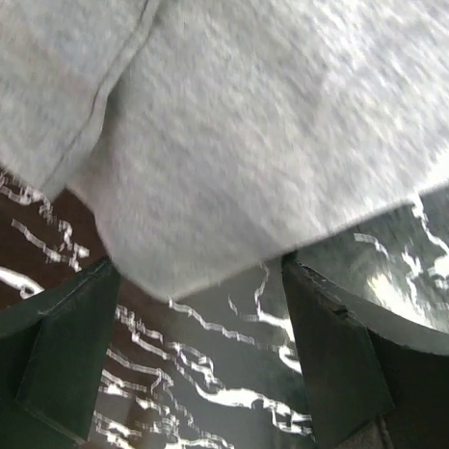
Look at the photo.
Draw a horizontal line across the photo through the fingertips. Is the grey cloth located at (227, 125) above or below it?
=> Above.
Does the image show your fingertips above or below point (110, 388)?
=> Above.
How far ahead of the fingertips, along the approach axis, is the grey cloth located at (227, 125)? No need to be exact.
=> Approx. 2 centimeters.
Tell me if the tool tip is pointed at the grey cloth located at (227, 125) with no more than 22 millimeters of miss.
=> No.
